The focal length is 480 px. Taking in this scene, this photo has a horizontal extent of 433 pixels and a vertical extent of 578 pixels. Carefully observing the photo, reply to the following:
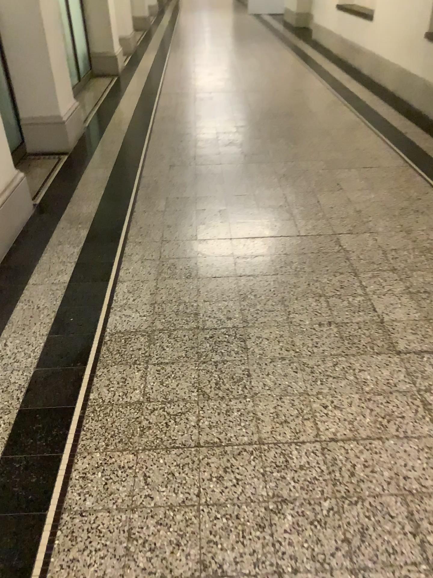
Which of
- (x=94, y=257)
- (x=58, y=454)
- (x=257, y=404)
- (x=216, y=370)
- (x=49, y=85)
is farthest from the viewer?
(x=49, y=85)

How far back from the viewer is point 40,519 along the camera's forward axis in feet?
4.43

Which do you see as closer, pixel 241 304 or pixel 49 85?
pixel 241 304

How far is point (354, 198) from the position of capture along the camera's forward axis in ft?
10.2

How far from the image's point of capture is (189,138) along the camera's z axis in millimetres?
4172

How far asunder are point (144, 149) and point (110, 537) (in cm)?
321

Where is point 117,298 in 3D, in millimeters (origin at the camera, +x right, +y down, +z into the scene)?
(-461, 72, 2240)

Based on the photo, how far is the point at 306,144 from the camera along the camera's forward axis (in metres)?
3.99

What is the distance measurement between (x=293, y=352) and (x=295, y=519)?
0.70 meters

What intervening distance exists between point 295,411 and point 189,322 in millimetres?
633

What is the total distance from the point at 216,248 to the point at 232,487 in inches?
56.0

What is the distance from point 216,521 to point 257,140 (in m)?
3.37

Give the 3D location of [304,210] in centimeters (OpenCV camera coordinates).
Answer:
(55, -45, 298)

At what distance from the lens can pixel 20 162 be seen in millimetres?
3115

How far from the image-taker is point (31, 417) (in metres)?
1.65

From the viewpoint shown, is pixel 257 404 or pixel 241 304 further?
pixel 241 304

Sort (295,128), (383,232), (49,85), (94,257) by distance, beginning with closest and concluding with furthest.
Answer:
1. (94,257)
2. (383,232)
3. (49,85)
4. (295,128)

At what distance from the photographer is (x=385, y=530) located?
1320 millimetres

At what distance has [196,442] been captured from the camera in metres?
1.57

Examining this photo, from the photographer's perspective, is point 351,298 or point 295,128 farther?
point 295,128

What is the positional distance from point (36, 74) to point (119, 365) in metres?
2.87

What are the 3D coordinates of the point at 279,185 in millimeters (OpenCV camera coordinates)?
(443, -673, 3299)

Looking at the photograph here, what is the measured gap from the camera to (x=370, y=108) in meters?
4.84
